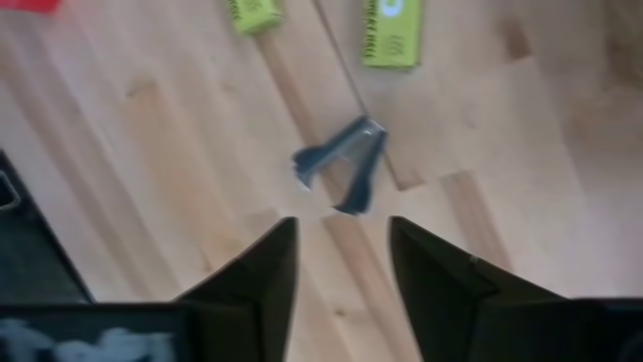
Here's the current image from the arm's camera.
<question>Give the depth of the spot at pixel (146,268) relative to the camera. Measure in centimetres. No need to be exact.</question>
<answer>30 cm.</answer>
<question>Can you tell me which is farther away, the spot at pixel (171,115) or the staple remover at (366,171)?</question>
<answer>The spot at pixel (171,115).</answer>
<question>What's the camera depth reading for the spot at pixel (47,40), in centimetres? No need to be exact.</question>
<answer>27 cm.</answer>
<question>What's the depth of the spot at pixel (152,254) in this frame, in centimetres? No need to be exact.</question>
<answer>29 cm.</answer>
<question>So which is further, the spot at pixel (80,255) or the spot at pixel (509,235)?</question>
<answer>The spot at pixel (80,255).</answer>
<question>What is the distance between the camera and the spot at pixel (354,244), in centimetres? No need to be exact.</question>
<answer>22 cm.</answer>
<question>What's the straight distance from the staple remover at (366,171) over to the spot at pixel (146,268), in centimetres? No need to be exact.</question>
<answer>23 cm.</answer>
